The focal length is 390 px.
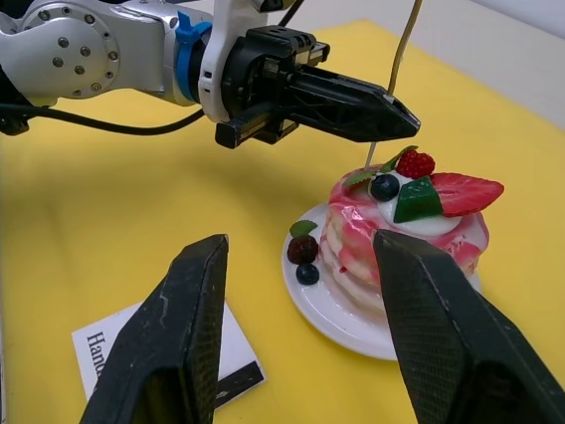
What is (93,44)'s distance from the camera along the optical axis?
0.738 feet

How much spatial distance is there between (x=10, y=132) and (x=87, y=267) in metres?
0.103

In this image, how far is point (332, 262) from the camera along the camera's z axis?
224 mm

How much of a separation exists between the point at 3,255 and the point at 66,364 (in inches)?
4.12

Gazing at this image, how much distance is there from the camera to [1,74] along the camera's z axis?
22.2 cm

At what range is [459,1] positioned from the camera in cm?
72.2

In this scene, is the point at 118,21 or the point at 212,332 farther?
the point at 118,21

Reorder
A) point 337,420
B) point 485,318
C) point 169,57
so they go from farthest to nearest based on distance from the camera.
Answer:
point 169,57 → point 337,420 → point 485,318

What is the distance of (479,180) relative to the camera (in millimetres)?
199

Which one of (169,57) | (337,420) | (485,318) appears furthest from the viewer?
(169,57)

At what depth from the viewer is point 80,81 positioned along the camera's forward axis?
0.237 m

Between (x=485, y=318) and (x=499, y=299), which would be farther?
(x=499, y=299)

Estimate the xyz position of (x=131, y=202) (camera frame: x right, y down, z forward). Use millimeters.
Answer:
(-116, -7, 293)

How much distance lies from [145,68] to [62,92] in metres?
0.056

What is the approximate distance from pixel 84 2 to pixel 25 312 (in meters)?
0.189

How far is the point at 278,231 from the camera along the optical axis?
28.1cm

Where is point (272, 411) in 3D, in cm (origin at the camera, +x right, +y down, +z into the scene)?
(-0.6, 10.1, 19.8)

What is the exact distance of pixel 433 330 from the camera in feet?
0.229

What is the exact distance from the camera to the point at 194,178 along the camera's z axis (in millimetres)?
315

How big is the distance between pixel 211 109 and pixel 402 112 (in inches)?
4.35

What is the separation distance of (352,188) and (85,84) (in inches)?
7.09

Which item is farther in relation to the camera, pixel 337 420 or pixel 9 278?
pixel 9 278

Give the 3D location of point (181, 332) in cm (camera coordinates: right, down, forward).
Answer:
(-1.6, 1.9, 6.2)
